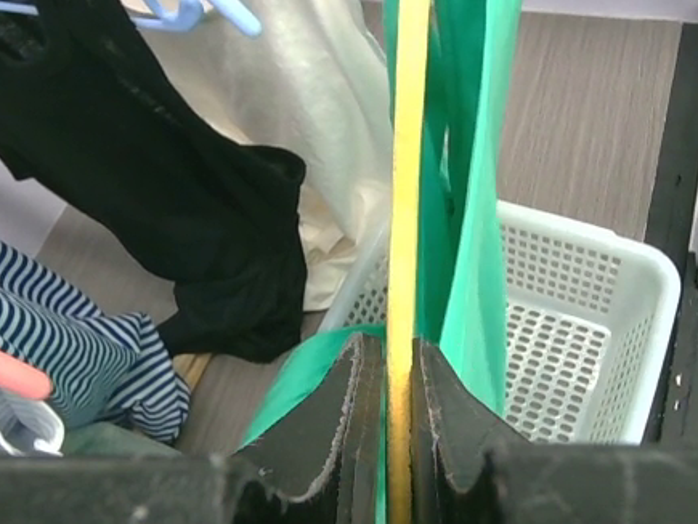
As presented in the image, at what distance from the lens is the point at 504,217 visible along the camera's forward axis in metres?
0.547

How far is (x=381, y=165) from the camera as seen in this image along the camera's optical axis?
529mm

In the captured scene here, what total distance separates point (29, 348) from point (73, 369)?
0.054 meters

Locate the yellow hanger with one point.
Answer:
(411,127)

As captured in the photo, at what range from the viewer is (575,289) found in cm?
55.9

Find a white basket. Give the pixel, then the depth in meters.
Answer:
(600, 319), 0.565 meters

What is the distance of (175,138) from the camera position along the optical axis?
426 mm

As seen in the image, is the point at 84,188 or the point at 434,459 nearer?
the point at 434,459

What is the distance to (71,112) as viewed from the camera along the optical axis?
1.386ft

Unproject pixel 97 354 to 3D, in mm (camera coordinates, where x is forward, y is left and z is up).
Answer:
(432, 166, -62)

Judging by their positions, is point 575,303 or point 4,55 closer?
point 4,55

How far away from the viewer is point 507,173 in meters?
0.693

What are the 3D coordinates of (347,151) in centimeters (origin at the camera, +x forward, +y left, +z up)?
(50.8, 0.0, 8.8)

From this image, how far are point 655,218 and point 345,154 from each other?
1.108ft

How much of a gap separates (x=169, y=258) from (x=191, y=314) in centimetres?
7.0

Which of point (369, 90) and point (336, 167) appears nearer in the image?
point (369, 90)

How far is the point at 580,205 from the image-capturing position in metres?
0.650

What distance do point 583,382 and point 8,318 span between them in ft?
1.479

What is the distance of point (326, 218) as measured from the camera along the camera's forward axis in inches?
25.33
